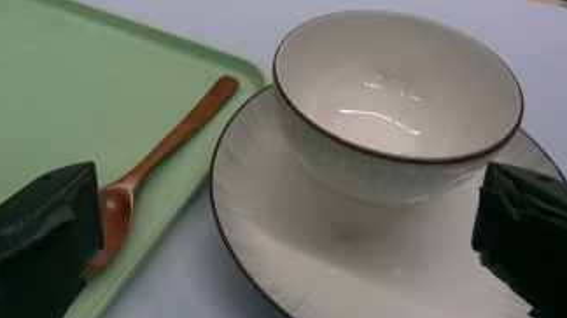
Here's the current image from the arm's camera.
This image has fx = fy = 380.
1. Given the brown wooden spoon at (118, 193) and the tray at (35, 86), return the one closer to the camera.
It's the brown wooden spoon.
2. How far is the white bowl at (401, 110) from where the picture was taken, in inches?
Estimated at 9.0 inches.
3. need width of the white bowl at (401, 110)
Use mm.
About 107 millimeters.
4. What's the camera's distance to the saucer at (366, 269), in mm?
It's about 184 millimeters away.
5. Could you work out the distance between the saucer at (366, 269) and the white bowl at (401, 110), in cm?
That's roughly 9.9 centimeters.
